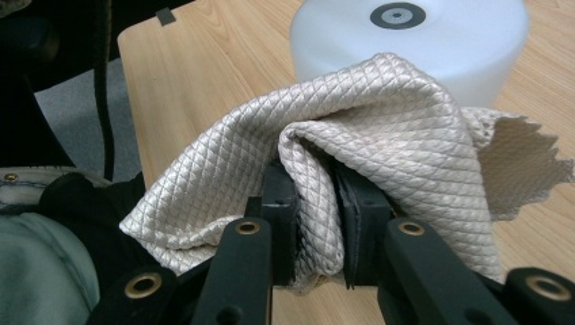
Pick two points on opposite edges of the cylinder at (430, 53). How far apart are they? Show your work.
True span ≈ 7.4 cm
Edges: (292, 53), (517, 53)
Span in pixels = 517 - 292 = 225 px
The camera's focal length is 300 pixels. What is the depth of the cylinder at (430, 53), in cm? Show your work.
Depth = focal length * true span / span in pixels = 300 * 7.4 / 225 = 9.9 cm
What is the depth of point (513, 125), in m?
0.082
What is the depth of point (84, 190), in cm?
29.7
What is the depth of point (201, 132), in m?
0.266
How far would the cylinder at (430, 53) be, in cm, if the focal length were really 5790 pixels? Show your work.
Depth = focal length * true span / span in pixels = 5790 * 7.4 / 225 = 190.4 cm
